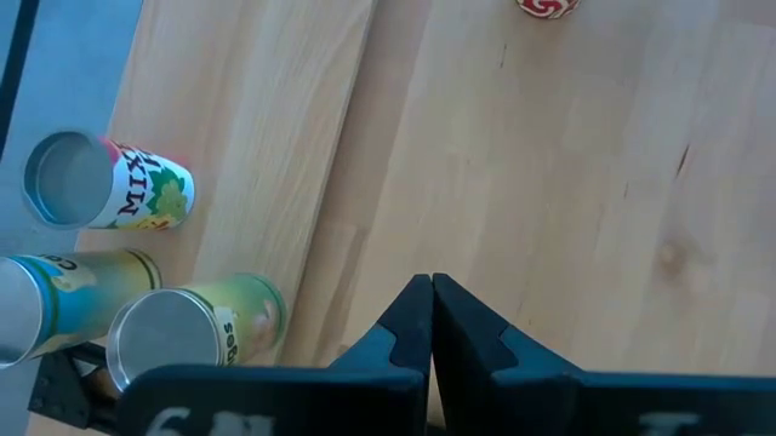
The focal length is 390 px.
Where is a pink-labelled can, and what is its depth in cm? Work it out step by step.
Position in the image: (101, 185)
Edge pixels: (109, 227), (110, 139)
Size in the image = sqrt((110 - 109)^2 + (227 - 139)^2) = 88 px
True size: about 5.8 cm
Distance = focal length * true size / size in the image = 390 * 5.8 / 88 = 25.7 cm
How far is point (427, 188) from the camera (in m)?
0.35
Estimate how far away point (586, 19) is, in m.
0.34
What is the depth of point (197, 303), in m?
0.22
